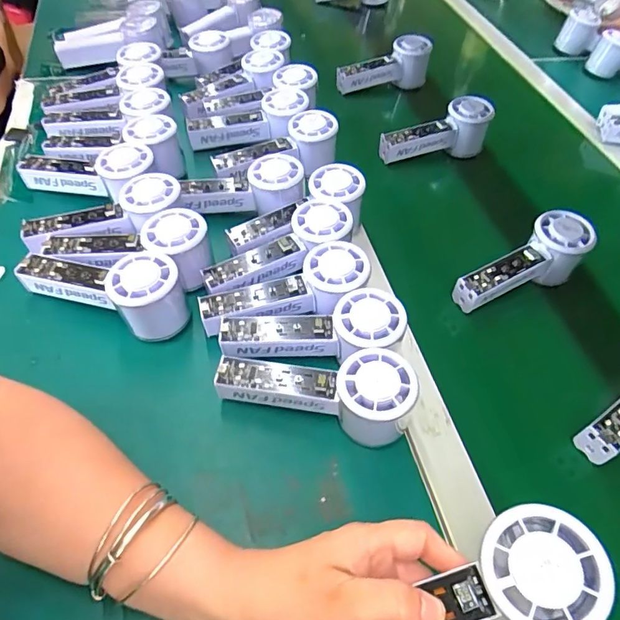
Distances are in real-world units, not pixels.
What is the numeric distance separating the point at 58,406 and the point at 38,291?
16.1cm

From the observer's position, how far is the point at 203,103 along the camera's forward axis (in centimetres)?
61.4

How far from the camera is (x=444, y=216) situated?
28.89 inches

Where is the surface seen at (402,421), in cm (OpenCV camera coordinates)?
(7.3, 8.8, 37.6)

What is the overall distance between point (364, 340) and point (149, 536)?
195 mm

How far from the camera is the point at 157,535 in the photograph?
27.3 cm

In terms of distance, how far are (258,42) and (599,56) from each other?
0.628 meters

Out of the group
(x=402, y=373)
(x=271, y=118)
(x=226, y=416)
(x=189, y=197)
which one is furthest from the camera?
(x=271, y=118)

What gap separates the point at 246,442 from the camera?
0.375m

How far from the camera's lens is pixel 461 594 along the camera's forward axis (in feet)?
0.803

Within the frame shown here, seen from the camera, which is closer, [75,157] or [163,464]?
[163,464]

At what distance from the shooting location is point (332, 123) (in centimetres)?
54.5

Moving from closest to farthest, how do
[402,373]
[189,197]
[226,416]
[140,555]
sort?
[140,555] → [402,373] → [226,416] → [189,197]

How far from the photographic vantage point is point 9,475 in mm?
274

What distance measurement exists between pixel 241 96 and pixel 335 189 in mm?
246

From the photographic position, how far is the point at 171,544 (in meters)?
0.271

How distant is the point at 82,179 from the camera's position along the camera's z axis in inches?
19.46

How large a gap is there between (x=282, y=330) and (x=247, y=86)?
403mm

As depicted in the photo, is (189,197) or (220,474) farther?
(189,197)

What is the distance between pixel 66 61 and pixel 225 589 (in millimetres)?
737

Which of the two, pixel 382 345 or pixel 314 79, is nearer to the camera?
pixel 382 345

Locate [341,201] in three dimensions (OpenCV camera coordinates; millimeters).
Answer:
(31, -107, 468)

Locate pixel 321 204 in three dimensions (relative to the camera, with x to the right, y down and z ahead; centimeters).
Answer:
(1.1, -10.2, 45.8)
